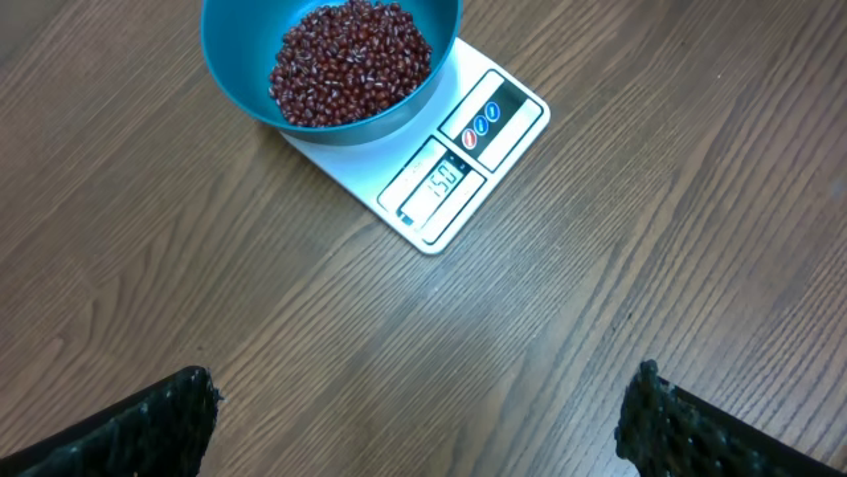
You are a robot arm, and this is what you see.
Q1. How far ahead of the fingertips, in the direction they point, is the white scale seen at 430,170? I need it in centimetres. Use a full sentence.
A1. Looking down the gripper's axis, the fingertips are behind the white scale seen at 430,170 by 24.7 centimetres.

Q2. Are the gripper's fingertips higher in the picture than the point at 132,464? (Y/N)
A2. Y.

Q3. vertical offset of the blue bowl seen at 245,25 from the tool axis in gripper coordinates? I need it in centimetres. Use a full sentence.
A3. In gripper coordinates, the vertical correction needed to align with the blue bowl seen at 245,25 is 7.5 centimetres up.

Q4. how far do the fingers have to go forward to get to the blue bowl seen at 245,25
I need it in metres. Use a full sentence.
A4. Moving straight along its axis, the tool tip reaches the level of the blue bowl seen at 245,25 after 0.266 metres.

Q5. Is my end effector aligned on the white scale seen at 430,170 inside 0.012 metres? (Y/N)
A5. N

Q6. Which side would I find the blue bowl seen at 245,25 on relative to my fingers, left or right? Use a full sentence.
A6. In this image, the blue bowl seen at 245,25 sits on the gripper's left.

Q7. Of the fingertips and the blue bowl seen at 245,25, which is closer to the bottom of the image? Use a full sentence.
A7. The fingertips are closer to the bottom edge than the blue bowl seen at 245,25.

